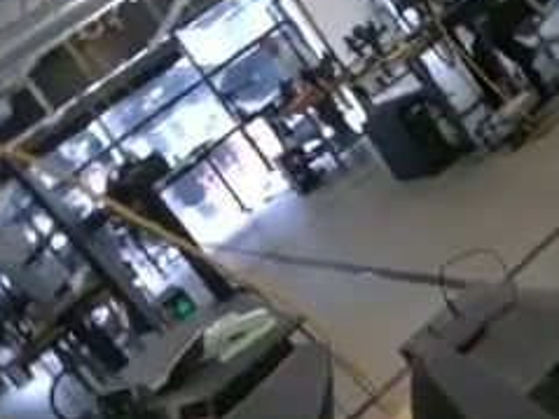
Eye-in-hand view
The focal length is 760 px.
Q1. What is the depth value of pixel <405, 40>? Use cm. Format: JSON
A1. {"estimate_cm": 463.4}

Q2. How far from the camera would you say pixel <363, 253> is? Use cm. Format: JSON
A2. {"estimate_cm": 430.8}

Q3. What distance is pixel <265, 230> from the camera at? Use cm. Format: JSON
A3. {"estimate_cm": 497.3}

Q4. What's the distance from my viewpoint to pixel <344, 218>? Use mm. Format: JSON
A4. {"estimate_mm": 5023}

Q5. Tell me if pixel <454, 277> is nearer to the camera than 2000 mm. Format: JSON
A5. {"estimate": false}

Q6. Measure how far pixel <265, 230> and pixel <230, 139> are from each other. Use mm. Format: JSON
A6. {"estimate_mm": 647}

